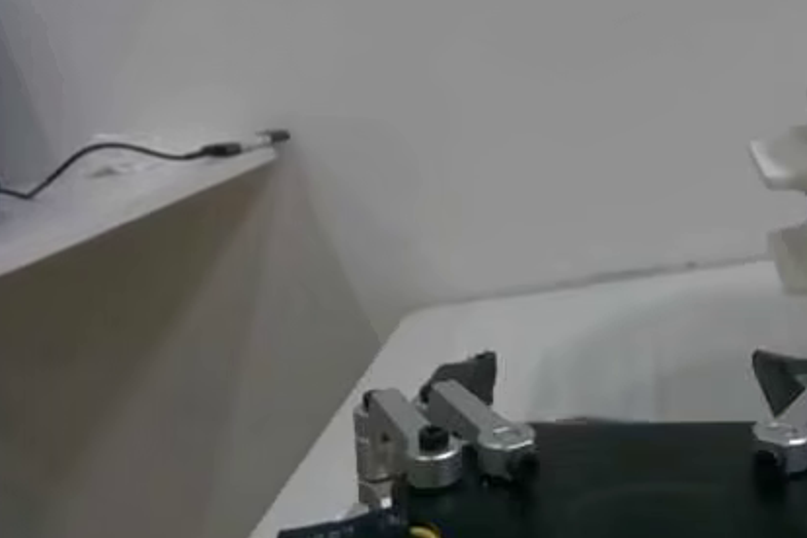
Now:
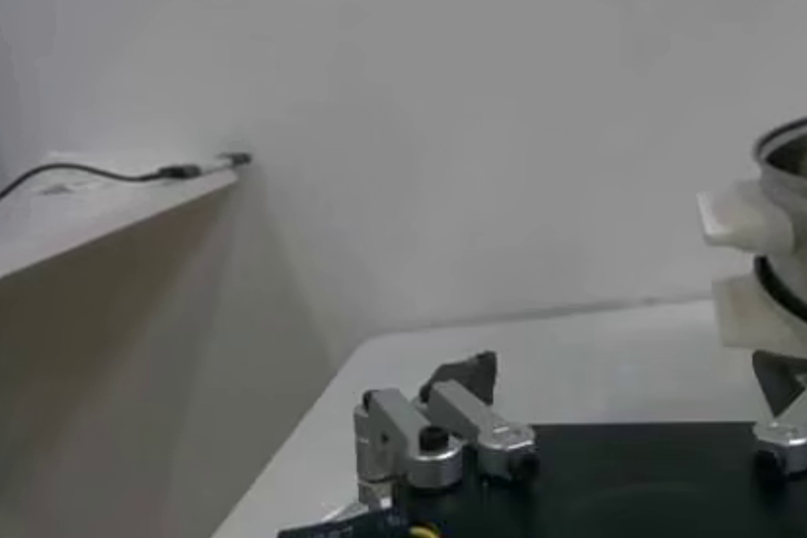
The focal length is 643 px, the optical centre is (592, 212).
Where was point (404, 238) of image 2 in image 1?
[443, 210]
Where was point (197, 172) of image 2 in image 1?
[238, 150]
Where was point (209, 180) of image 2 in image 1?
[249, 158]
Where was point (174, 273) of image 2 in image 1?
[219, 252]
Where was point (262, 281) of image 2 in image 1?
[304, 257]
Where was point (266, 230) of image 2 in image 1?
[306, 206]
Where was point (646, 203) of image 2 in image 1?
[685, 167]
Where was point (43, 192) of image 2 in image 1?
[91, 174]
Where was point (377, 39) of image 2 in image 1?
[409, 9]
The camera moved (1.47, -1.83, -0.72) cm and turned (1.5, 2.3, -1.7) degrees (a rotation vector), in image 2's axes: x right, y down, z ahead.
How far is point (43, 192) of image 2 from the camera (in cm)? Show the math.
Same point in image 1: (91, 174)
Lens distortion: too large to triangulate
Estimated depth ≈ 63.7 cm
